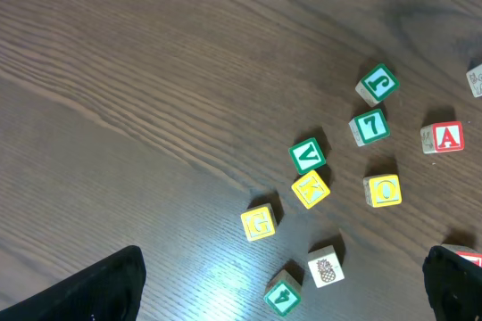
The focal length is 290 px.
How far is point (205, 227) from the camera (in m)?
0.336
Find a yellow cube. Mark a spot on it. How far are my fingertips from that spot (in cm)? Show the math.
Where the fingertips would meet: pixel (278, 263), depth ≈ 9.5 cm
Yellow cube: pixel (311, 191), depth ≈ 29.9 cm
Ahead = object depth - fingertip depth = 29.9 - 9.5 = 20.4 cm
Right of the fingertips ≈ 3.2 cm
Down from the fingertips ≈ -0.2 cm
Straight-line distance = √(ahead² + right² + down²) = √(20.4² + 3.2² + (-0.2)²) = 20.7 cm
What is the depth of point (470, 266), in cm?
7.4
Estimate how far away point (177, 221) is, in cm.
33.9
